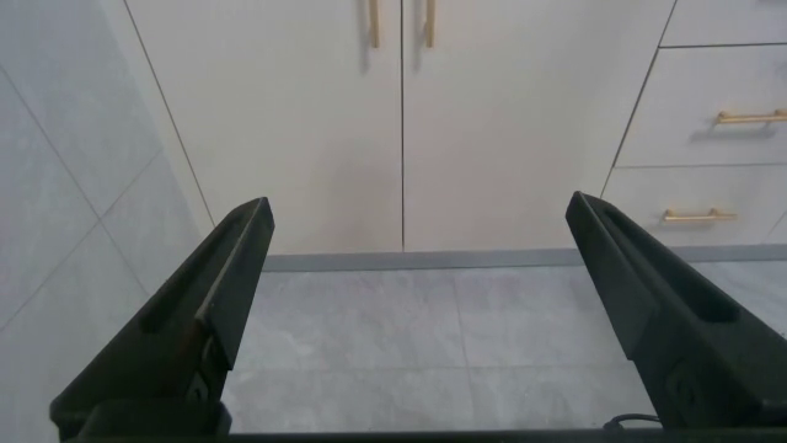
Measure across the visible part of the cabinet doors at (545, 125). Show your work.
Actual size ≈ 39.8 cm
Edges: (403, 125), (624, 125)
Apparent size = 624 - 403 = 221 px
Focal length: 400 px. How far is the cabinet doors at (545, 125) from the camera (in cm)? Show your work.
Depth = focal length * actual size / apparent size = 400 * 39.8 / 221 = 72.0 cm
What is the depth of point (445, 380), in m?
0.804
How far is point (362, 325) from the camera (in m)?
0.918
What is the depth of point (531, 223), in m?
0.877
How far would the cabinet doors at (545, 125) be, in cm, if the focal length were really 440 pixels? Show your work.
Depth = focal length * actual size / apparent size = 440 * 39.8 / 221 = 79.2 cm
